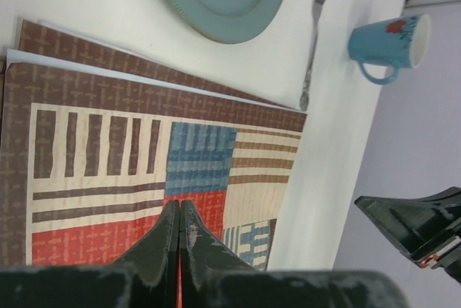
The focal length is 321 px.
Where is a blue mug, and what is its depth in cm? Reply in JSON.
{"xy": [388, 45], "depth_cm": 51.2}
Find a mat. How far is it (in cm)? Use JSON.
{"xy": [110, 171], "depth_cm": 30.0}
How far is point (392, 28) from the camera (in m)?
0.508
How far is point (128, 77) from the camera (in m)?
0.289
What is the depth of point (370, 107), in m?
0.712
